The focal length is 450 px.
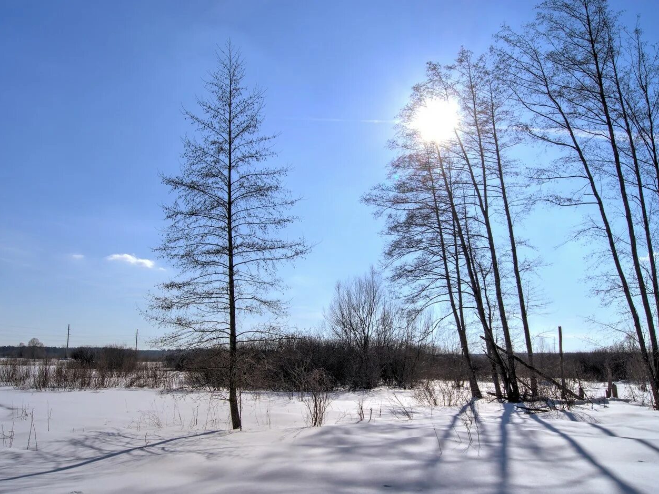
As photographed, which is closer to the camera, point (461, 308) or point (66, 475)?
point (66, 475)

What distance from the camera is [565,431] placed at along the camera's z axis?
593cm

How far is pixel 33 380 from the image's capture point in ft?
72.1

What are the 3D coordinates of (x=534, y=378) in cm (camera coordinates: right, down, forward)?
(587, 376, 1268)

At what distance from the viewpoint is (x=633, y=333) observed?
38.5 feet

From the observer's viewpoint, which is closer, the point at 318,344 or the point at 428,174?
the point at 428,174

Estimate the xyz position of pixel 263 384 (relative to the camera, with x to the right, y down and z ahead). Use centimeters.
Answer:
(-163, 341, 1114)

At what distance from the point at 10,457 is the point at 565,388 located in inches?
466

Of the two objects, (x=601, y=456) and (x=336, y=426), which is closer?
(x=601, y=456)

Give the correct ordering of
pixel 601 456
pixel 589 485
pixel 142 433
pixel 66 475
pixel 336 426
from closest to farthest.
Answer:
pixel 589 485 < pixel 601 456 < pixel 66 475 < pixel 336 426 < pixel 142 433

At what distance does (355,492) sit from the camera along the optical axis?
3597 mm

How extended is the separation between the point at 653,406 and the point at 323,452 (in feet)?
34.4

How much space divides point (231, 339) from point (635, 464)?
804cm

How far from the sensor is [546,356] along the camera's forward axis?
18.1m

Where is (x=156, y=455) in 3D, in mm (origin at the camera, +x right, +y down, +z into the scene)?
(-2190, 2652, 5751)

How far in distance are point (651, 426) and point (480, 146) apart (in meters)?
9.96

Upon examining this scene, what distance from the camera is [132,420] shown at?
11557 millimetres

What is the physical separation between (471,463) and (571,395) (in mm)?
9250

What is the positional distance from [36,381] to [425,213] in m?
19.8

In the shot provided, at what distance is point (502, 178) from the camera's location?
14.1 meters

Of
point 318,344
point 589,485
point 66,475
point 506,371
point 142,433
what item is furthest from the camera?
point 318,344

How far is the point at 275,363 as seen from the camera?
38.1 ft

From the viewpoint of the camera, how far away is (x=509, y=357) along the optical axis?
12.8 metres
